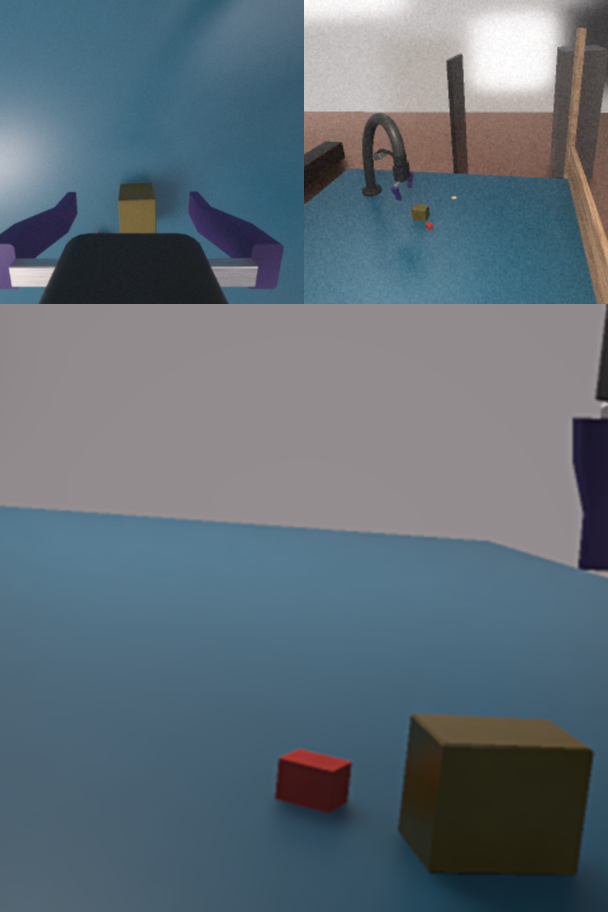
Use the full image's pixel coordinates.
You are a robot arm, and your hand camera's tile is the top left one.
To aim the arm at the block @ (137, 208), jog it 0.5 centimetres to the right and 3.8 centimetres down.
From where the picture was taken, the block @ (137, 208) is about 22.8 centimetres away.
